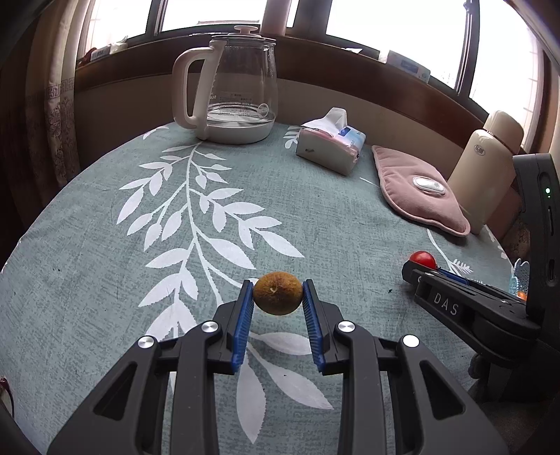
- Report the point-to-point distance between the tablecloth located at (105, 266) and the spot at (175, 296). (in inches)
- roughly 2.8 inches
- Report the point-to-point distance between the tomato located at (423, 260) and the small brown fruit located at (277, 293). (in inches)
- roughly 5.7 inches
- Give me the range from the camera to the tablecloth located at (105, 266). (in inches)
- roughly 5.2 inches
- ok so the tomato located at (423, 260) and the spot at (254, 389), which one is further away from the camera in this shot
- the tomato located at (423, 260)
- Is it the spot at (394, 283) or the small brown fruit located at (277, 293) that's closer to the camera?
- the small brown fruit located at (277, 293)
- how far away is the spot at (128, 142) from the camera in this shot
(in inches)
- roughly 10.5 inches
